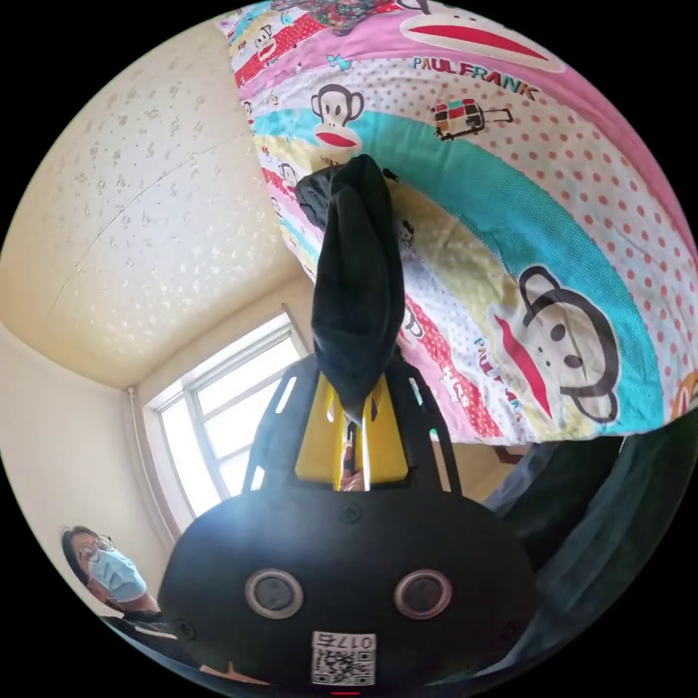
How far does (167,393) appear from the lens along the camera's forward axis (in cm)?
185.8

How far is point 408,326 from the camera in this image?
57.6 cm

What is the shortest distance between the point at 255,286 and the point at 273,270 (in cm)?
25.0

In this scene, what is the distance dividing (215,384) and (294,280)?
150.0 centimetres

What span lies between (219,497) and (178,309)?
1.934 meters

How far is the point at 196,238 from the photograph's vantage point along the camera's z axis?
1127mm

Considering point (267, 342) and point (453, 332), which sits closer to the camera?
point (453, 332)

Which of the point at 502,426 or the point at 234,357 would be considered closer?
the point at 502,426

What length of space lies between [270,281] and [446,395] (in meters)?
1.944

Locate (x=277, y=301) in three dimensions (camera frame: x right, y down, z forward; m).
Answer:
(-0.722, -0.566, 1.985)

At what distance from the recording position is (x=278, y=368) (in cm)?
205.5

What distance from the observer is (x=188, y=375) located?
1872 millimetres

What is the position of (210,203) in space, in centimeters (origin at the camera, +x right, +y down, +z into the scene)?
(-95.5, -106.3, 98.2)

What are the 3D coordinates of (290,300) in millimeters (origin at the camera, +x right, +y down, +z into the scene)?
(-575, -563, 1969)

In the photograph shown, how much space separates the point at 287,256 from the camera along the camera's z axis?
1756 millimetres

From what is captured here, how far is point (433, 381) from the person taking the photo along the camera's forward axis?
23.36 inches

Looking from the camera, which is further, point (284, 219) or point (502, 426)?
point (284, 219)

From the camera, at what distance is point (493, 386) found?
337mm

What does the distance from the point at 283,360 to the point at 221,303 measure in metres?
0.888

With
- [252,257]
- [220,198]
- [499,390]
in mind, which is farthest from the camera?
[252,257]

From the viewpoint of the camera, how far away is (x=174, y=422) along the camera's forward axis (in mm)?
1892

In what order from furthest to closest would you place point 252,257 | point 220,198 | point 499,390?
point 252,257, point 220,198, point 499,390

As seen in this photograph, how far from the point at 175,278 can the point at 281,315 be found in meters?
1.075
